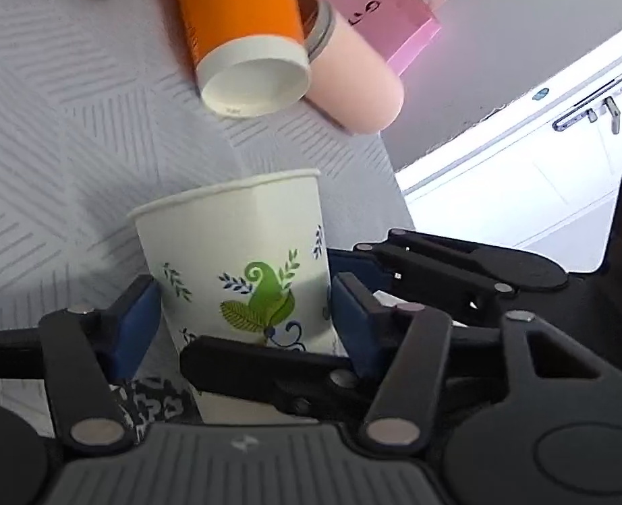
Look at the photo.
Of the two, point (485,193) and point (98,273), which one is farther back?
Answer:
point (485,193)
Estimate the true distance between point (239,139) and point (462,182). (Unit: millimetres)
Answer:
869 mm
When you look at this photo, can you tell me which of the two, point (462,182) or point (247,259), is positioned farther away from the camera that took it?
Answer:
point (462,182)
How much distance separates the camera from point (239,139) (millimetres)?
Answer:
265 mm
